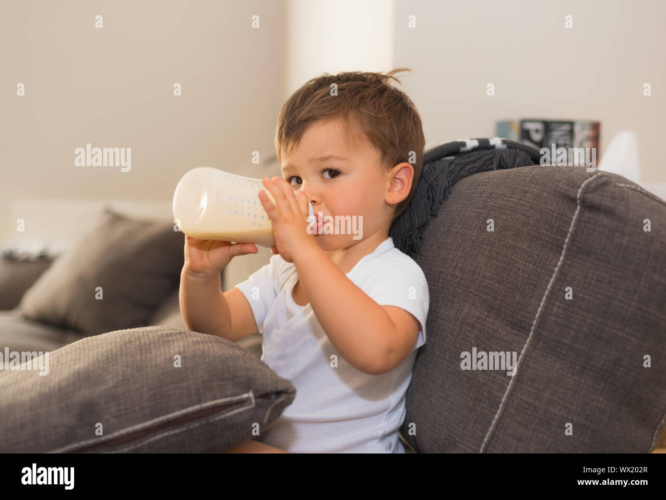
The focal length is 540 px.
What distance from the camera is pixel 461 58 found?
6.75 ft

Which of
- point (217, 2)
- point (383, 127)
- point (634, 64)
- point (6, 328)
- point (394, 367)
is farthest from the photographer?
point (217, 2)

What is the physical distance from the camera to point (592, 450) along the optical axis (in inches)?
25.1

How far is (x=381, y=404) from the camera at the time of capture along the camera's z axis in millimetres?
868

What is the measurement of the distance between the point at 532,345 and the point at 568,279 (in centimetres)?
9

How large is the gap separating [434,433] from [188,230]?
17.3 inches

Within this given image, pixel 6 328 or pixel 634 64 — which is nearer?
pixel 6 328

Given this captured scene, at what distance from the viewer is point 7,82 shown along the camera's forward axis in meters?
2.86

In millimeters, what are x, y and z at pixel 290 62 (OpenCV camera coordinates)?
(-221, -986, 2868)

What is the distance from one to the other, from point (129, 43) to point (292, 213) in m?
2.59

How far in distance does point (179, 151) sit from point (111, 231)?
3.33ft

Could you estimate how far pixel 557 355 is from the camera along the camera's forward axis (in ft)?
2.17

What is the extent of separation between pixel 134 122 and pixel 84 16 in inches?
23.2

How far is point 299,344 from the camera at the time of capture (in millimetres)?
923

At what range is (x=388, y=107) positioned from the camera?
3.10 feet

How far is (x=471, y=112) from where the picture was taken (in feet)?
6.95

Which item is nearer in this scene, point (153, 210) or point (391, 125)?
point (391, 125)

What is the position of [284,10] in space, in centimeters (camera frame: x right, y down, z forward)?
(-27, -131, 300)

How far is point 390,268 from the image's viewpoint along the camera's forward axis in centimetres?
85

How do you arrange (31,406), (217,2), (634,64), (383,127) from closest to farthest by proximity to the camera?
(31,406), (383,127), (634,64), (217,2)

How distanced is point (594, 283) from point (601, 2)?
7.00 ft

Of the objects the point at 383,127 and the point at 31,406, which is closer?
the point at 31,406
